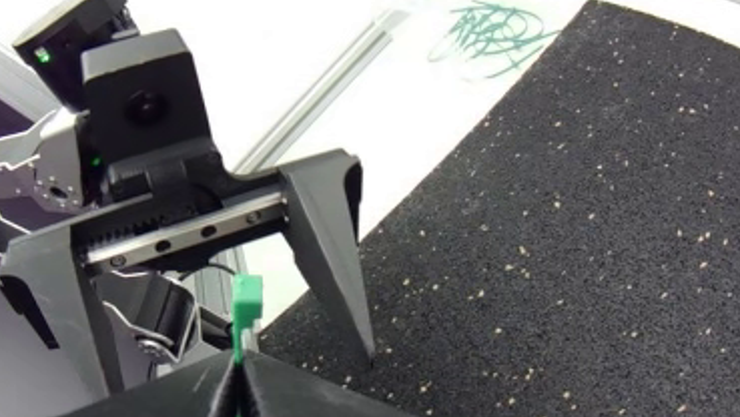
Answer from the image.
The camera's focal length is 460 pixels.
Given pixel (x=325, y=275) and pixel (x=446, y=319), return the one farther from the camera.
pixel (x=446, y=319)
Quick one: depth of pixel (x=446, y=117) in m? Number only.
0.556
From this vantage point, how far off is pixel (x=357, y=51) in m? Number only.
0.771
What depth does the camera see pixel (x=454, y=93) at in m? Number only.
0.571
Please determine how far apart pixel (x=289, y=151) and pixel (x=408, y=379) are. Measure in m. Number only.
0.525
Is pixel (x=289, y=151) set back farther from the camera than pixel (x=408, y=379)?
yes
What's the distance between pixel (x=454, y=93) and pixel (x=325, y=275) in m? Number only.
0.466
